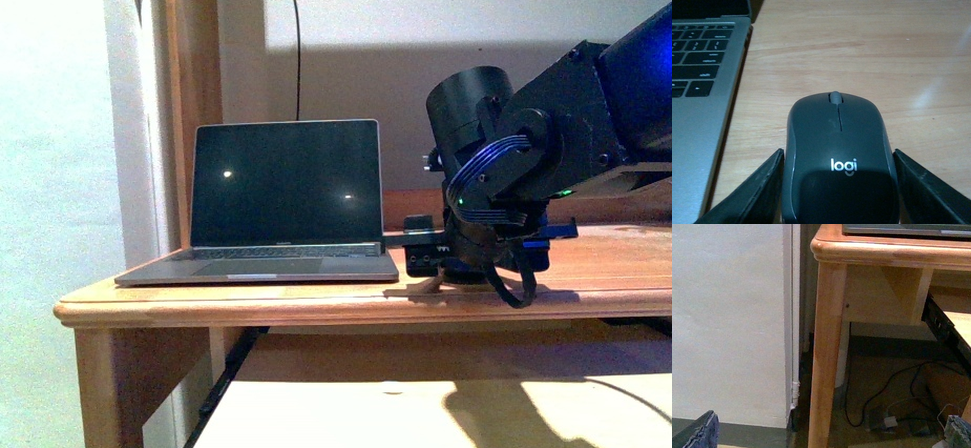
Prompt: Teleop check — nudging the hand 62 centimetres forward, would it still be short of the desk leg at (821, 389)? (Y/N)
Response: N.

